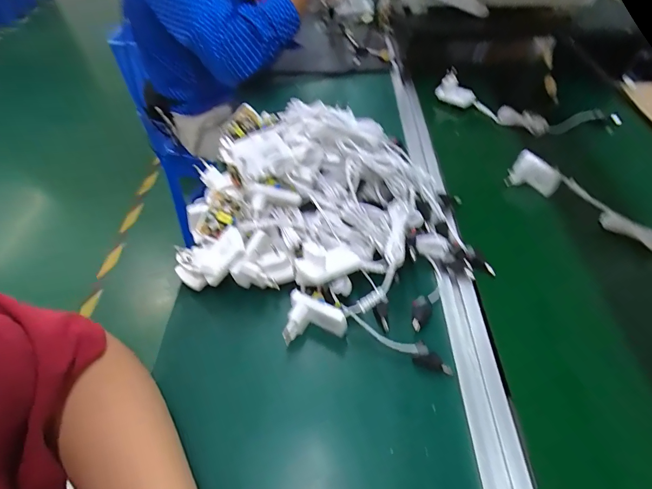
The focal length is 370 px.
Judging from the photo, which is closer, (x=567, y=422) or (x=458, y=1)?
(x=567, y=422)

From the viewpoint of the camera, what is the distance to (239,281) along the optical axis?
0.401 metres

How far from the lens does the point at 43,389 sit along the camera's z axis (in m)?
0.255

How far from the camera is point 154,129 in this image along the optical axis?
1122 millimetres

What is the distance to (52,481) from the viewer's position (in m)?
0.272

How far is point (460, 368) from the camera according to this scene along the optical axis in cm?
36.0

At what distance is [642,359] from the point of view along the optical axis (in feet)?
1.365

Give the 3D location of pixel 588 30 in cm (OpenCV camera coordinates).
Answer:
(51.3, -41.7, 72.9)

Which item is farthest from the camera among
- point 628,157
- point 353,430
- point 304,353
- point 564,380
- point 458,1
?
point 458,1

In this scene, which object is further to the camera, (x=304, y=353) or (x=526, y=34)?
(x=526, y=34)

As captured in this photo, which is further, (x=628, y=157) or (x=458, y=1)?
(x=458, y=1)

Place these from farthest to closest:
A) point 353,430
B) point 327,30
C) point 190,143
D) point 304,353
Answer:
1. point 190,143
2. point 327,30
3. point 304,353
4. point 353,430

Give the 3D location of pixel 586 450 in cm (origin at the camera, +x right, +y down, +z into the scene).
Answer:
(28.8, 22.8, 41.0)

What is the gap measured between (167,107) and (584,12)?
0.980 meters

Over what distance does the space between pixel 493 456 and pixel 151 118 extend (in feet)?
3.710

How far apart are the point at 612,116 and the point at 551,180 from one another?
0.263 m

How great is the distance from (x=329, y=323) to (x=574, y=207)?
1.293ft

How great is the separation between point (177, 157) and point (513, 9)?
3.152ft

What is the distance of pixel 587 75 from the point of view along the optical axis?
0.770 meters

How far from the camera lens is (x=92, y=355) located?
28.9 centimetres

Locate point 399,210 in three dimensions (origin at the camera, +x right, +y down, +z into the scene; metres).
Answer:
(0.082, -0.038, 0.414)

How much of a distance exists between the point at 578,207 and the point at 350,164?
1.122ft

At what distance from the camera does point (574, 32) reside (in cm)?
73.5
